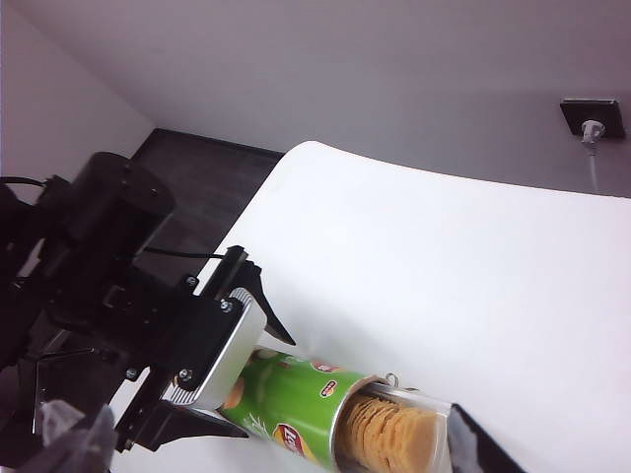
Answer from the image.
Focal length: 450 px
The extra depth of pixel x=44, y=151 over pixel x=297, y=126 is 99 centimeters.
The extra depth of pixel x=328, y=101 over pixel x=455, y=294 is 87 centimeters.
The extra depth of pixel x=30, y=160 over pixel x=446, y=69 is 160 centimeters.
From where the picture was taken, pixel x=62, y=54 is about 241 centimeters away.
